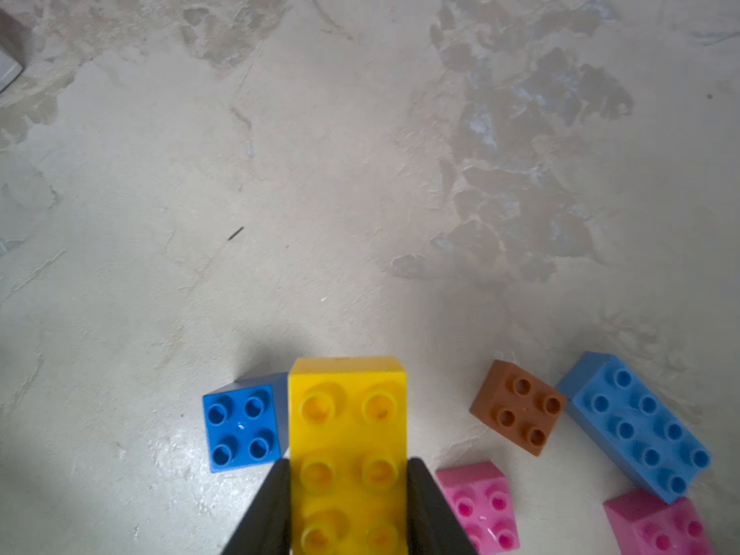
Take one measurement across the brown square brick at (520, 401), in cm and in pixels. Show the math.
Physical size ~ 3.1 cm
Edge pixels: (500, 434), (535, 377)
Apparent size = sqrt((535 - 500)**2 + (434 - 377)**2) = 67 px
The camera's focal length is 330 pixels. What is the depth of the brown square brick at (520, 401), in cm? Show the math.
Distance from the camera = focal length * physical size / apparent size = 330 * 3.1 / 67 = 15.3 cm
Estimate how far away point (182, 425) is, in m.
0.19
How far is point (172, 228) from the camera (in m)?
0.20
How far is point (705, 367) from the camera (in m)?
0.19
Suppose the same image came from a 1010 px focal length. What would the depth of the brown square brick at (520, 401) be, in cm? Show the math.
Distance from the camera = focal length * physical size / apparent size = 1010 * 3.1 / 67 = 46.7 cm
